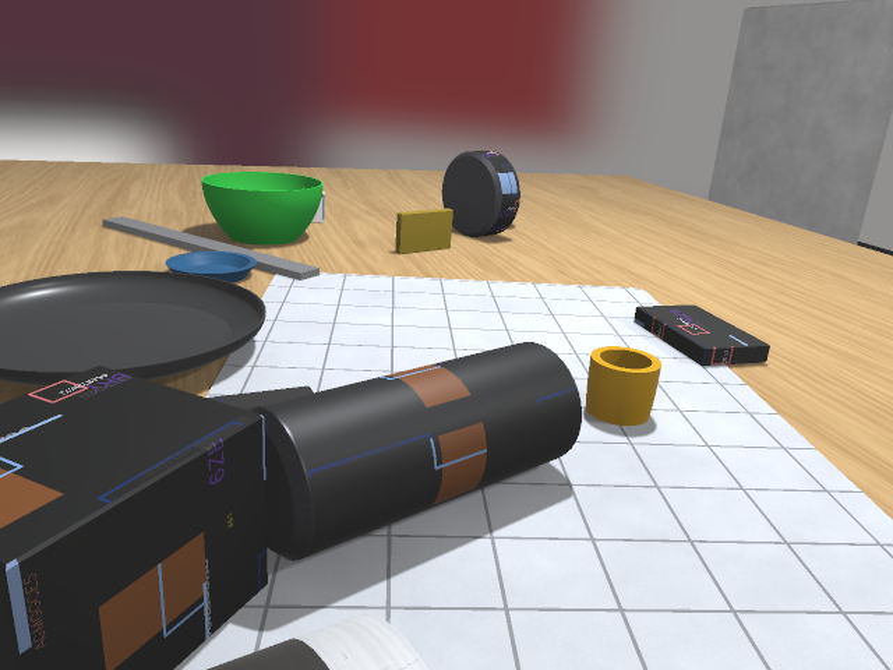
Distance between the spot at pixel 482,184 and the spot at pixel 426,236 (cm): 8.9 cm
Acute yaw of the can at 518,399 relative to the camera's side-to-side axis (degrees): 39 degrees
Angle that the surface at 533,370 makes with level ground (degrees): 29 degrees
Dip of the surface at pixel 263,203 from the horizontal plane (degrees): 81 degrees
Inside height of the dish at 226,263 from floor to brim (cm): 0.8 cm
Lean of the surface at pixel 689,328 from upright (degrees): 89 degrees
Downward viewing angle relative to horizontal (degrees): 20 degrees
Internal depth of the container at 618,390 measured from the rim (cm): 2.4 cm
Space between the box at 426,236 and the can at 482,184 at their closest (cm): 4.8 cm
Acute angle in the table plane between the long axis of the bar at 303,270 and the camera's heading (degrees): 58 degrees
